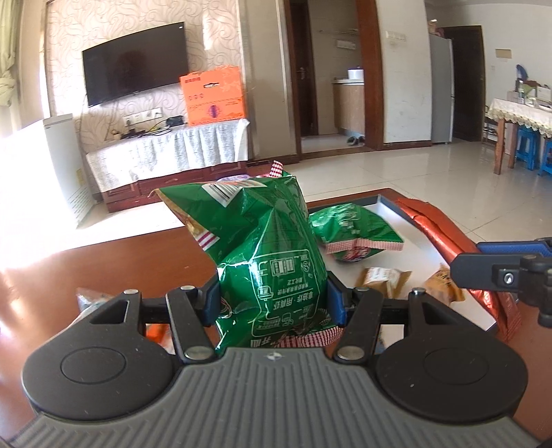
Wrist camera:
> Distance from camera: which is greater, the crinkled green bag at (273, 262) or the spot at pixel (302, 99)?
The spot at pixel (302, 99)
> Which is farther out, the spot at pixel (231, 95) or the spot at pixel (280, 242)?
The spot at pixel (231, 95)
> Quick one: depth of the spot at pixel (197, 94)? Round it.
5 ft
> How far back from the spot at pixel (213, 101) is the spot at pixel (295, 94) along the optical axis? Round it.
2 ft
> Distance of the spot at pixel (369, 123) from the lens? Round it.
9 ft
